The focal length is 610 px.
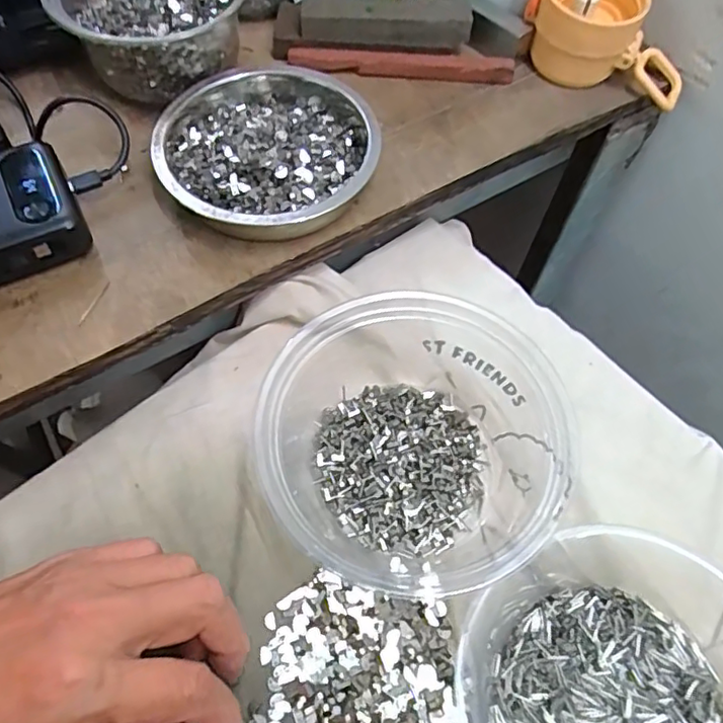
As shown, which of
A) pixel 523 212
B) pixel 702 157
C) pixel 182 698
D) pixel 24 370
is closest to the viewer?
pixel 182 698

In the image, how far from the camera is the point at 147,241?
1.092 ft

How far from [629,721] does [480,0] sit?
0.42 meters

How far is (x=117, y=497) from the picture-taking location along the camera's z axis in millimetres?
290

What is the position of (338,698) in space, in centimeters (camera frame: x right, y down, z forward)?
(-0.9, 13.7, 24.6)

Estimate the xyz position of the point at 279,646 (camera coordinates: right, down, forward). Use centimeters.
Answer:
(-3.5, 12.2, 25.9)

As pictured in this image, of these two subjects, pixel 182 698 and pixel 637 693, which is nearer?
pixel 182 698

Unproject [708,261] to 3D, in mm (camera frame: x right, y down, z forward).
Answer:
(305, -88, 534)

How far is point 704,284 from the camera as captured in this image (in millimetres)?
542

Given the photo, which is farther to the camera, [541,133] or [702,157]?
[702,157]

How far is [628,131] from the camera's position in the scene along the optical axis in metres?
0.43

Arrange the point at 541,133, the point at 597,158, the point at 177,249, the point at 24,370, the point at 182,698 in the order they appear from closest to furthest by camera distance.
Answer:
the point at 182,698 → the point at 24,370 → the point at 177,249 → the point at 541,133 → the point at 597,158

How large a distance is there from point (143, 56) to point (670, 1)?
347 millimetres

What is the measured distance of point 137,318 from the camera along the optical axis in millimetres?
310

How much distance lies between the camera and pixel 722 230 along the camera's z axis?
518 mm

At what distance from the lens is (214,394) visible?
1.054 ft

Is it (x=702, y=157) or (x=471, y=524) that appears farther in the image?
(x=702, y=157)

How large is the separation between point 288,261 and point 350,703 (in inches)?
8.46

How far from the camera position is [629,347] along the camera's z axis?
59.4cm

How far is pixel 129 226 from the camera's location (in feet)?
1.12

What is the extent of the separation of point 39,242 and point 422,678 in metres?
0.28

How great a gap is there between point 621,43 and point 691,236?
217 mm
